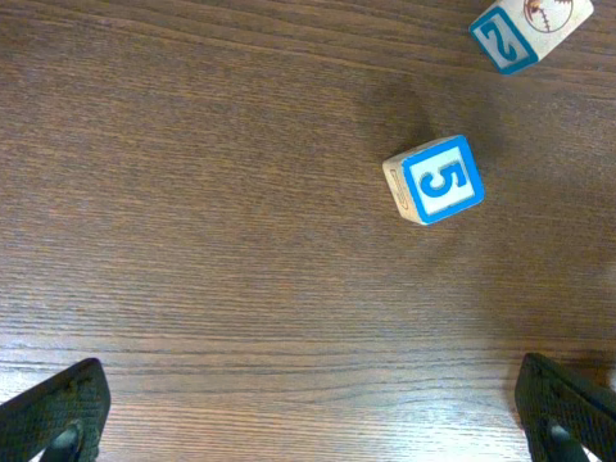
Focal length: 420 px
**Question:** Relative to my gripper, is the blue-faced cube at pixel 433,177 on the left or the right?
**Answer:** Right

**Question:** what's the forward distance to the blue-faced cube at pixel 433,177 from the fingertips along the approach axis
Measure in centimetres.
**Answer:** 9.7 cm

